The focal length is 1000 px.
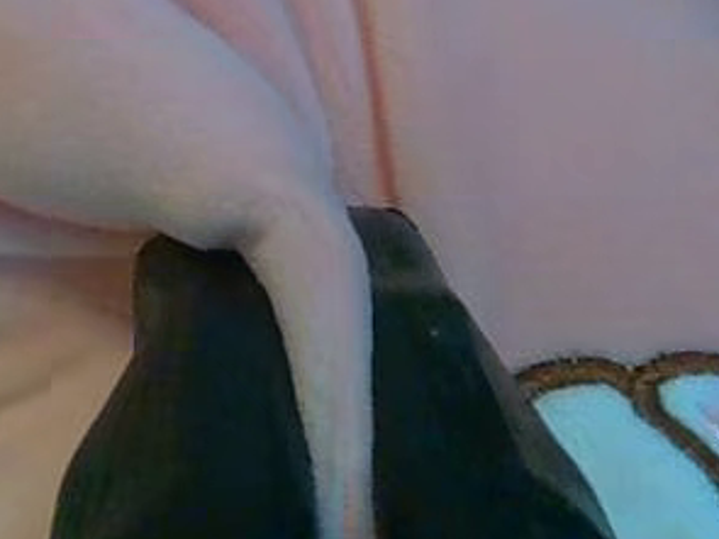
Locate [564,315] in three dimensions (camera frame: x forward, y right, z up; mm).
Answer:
(119, 23, -5)

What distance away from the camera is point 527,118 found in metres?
0.122

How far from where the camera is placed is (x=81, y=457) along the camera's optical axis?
0.213 ft

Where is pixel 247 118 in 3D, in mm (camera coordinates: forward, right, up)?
(76, -9, 12)

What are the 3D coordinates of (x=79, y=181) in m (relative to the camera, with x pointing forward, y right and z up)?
(0.081, -0.024, 0.007)

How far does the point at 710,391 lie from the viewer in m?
0.118

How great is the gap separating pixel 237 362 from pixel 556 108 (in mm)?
69

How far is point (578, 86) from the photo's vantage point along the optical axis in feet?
0.405

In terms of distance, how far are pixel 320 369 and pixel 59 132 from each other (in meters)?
0.032

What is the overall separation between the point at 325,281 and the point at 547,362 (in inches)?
2.15

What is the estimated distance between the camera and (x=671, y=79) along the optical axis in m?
0.125

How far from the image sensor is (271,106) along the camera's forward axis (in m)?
0.078

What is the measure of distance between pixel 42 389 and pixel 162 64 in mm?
49

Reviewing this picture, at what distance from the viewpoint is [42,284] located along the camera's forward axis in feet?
0.336

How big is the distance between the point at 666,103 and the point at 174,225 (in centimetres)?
7.4

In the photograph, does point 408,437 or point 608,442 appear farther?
point 608,442

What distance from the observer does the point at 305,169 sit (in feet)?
0.247

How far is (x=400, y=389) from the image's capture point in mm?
68

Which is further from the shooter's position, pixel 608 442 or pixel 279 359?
pixel 608 442

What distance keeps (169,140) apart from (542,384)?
2.32 inches

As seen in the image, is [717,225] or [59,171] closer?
[59,171]
